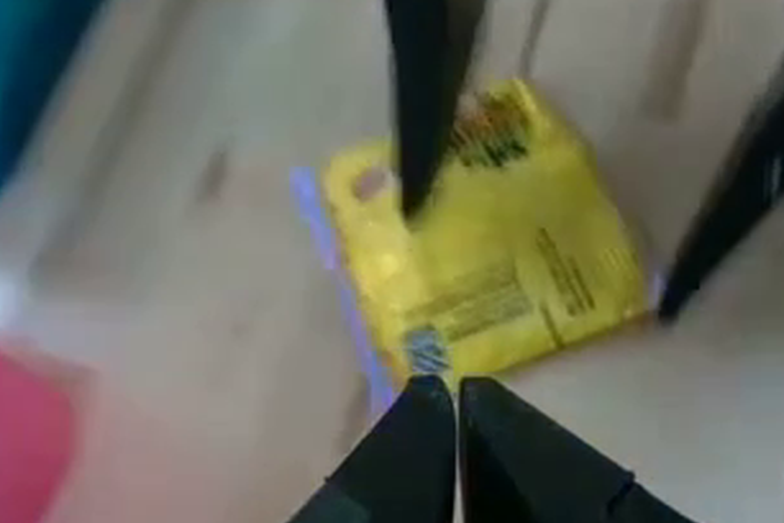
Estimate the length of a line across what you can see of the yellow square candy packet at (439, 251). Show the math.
True size ≈ 7.0 cm
Edges: (346, 287), (602, 189)
Size in pixels = √((602 - 346)² + (287 - 189)²) = 274 px
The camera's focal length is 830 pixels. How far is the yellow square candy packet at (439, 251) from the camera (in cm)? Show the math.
Distance = focal length × true size / size in pixels = 830 × 7.0 / 274 = 21.2 cm
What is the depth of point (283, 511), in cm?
20.5
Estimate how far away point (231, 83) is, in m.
0.26
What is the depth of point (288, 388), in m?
0.22
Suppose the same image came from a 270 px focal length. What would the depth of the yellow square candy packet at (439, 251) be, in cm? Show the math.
Distance = focal length × true size / size in pixels = 270 × 7.0 / 274 = 6.9 cm
